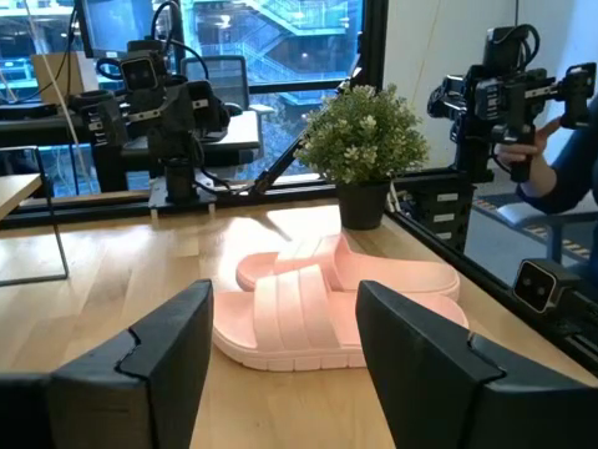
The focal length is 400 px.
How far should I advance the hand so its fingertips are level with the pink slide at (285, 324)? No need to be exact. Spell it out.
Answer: twenty-two centimetres
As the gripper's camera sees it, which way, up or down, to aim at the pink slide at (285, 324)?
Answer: down
